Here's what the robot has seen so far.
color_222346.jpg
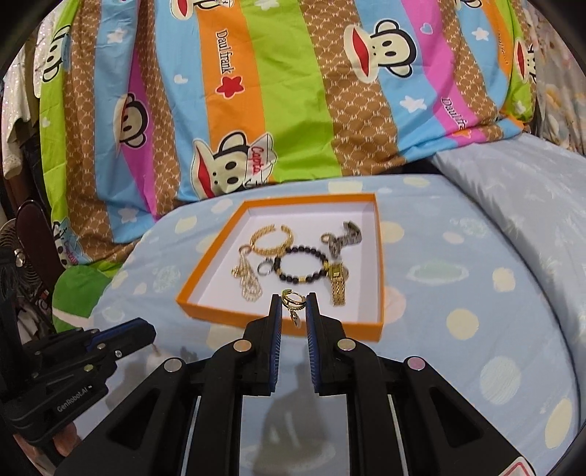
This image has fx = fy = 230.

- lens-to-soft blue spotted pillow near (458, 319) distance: 16cm
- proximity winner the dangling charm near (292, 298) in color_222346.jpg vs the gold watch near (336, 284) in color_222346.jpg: The dangling charm
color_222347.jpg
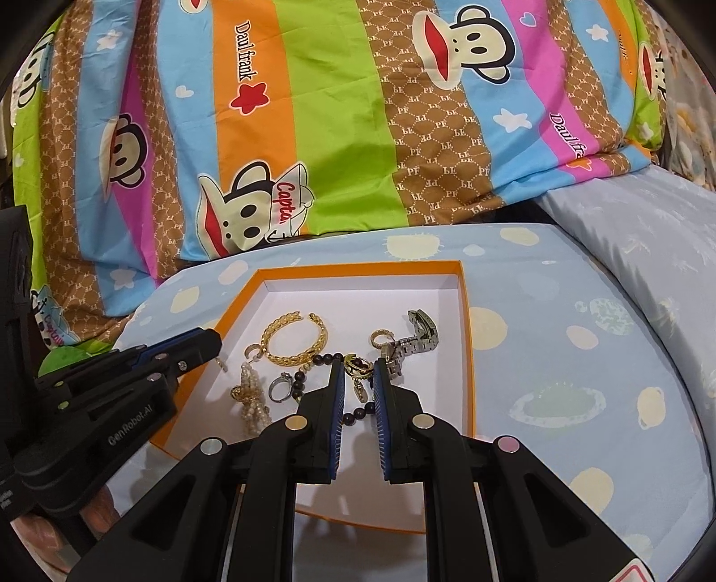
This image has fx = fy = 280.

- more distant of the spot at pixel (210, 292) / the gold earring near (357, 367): The spot at pixel (210, 292)
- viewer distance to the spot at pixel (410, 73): 33cm
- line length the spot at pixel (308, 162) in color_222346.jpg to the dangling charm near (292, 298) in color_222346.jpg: 39cm
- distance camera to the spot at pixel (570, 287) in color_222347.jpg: 21cm
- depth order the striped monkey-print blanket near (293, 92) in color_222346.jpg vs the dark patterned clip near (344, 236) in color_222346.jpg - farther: The striped monkey-print blanket
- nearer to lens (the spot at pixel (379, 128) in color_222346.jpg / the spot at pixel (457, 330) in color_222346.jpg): The spot at pixel (457, 330) in color_222346.jpg
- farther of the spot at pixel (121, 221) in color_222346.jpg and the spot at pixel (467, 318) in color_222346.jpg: The spot at pixel (121, 221) in color_222346.jpg
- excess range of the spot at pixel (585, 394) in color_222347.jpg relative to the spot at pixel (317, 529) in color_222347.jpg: 2cm
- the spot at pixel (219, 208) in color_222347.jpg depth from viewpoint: 39cm
